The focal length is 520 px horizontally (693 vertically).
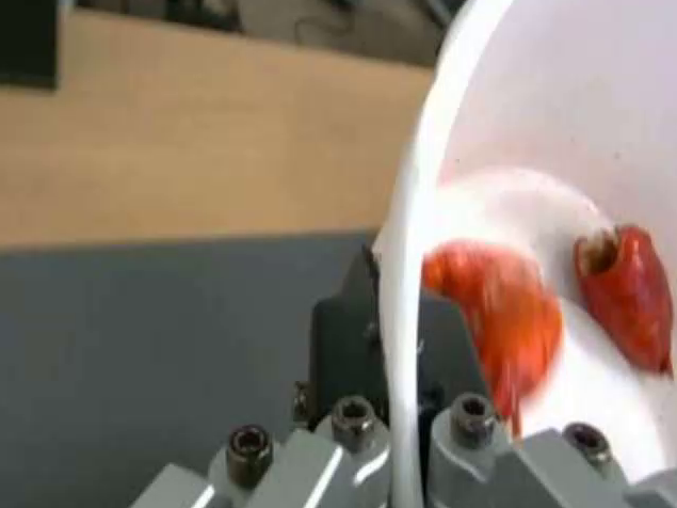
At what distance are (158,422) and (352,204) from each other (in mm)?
305

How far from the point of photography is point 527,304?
189 millimetres

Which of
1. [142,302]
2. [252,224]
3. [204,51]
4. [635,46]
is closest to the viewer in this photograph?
[635,46]

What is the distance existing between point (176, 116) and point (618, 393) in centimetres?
47.7

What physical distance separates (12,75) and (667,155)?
0.504 m

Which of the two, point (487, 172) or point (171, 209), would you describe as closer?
point (487, 172)

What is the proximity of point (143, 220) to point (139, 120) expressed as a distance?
114mm

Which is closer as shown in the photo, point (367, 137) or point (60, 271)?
point (60, 271)

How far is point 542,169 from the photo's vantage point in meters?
0.217

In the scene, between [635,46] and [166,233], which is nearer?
[635,46]

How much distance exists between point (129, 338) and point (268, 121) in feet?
0.984

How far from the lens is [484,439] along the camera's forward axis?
94 millimetres

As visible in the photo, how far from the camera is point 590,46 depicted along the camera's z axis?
7.24 inches

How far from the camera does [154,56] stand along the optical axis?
60.6 cm

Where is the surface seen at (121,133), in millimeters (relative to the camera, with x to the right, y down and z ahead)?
(-213, -88, 507)

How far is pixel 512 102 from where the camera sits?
0.190 metres

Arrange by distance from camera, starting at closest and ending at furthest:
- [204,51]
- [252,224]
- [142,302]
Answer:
[142,302] < [252,224] < [204,51]

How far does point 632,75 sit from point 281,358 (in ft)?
0.999

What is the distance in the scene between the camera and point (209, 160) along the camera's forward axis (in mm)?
538

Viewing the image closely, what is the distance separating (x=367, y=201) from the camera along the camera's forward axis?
2.002 feet

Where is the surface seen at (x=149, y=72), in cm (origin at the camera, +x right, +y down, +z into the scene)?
(-21.1, -15.2, 58.3)

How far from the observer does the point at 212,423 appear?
372 millimetres

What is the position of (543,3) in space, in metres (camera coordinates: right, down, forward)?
(0.062, -0.057, 0.160)
